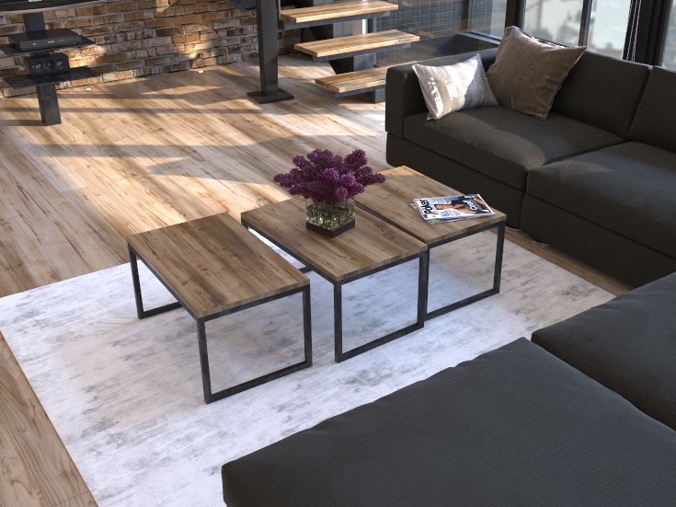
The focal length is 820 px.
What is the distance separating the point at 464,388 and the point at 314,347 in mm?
937

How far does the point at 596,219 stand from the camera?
335 cm

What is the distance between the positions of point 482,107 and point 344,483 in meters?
2.94

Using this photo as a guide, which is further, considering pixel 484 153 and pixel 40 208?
pixel 40 208

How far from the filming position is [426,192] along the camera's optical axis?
132 inches

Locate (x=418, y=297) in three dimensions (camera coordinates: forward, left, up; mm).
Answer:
(3022, -301, -164)

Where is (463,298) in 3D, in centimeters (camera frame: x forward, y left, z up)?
(327, -50, -18)

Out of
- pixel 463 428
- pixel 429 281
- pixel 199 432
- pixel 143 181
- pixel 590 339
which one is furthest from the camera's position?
pixel 143 181

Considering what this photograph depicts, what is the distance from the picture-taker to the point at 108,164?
4.69 metres

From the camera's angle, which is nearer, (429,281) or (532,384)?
(532,384)

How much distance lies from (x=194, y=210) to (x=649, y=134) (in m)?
2.23

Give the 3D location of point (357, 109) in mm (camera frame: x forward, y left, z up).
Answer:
(5599, -133, 993)

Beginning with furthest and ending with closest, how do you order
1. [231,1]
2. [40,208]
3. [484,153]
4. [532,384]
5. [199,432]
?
[231,1] → [40,208] → [484,153] → [199,432] → [532,384]

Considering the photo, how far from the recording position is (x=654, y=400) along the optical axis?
2.12 m

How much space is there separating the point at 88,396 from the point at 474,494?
148cm

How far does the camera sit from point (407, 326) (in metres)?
3.09

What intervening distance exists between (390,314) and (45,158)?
2609 millimetres

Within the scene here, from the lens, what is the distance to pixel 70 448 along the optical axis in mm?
2499

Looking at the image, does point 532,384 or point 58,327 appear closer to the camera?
point 532,384

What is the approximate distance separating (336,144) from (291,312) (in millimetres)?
1989

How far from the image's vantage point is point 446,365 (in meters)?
2.86

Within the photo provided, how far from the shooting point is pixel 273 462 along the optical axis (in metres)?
1.91

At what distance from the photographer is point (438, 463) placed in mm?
1865
